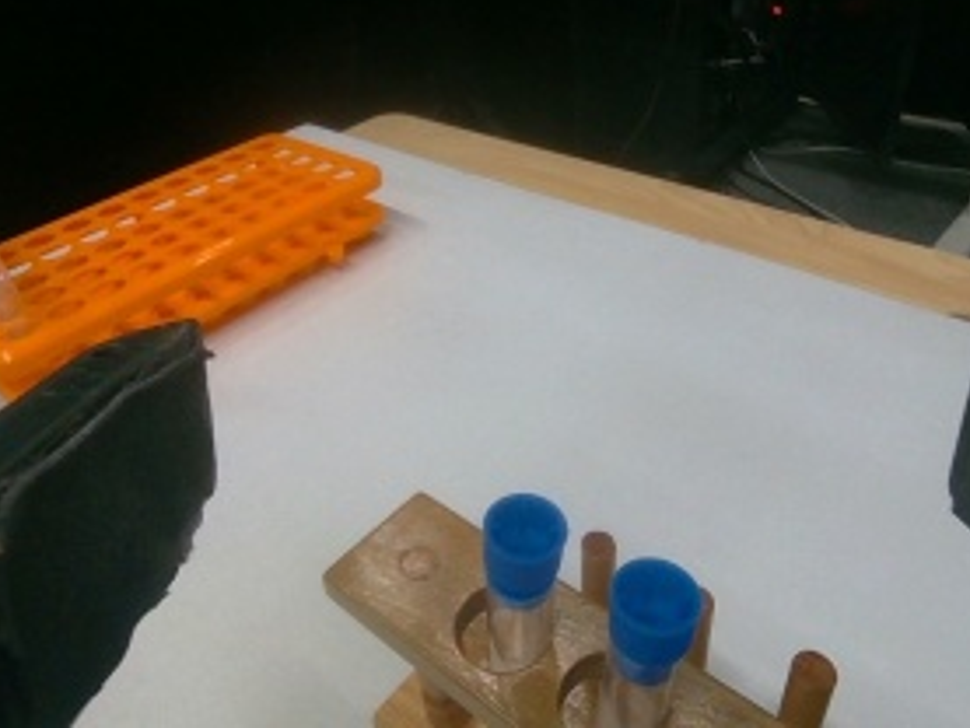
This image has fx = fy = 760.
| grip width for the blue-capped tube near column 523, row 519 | 1.3 cm |
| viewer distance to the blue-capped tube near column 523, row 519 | 14.8 cm |
